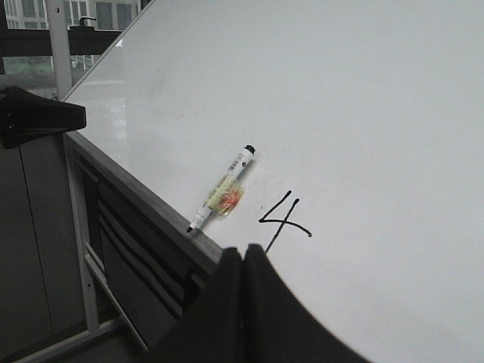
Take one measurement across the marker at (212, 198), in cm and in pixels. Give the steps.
Physical size ≈ 13.1 cm
Endpoints: (188, 231), (252, 146)
Size in pixels = √((252 − 188)² + (231 − 146)²) = 106 px
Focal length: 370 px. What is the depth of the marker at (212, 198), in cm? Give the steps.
Depth = focal length × physical size ÷ size in pixels = 370 × 13.1 ÷ 106 = 45.7 cm
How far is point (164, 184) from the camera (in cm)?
55.0
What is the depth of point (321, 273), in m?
0.353
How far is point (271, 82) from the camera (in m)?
0.540
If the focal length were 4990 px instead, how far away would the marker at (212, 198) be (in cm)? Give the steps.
Depth = focal length × physical size ÷ size in pixels = 4990 × 13.1 ÷ 106 = 616.7 cm
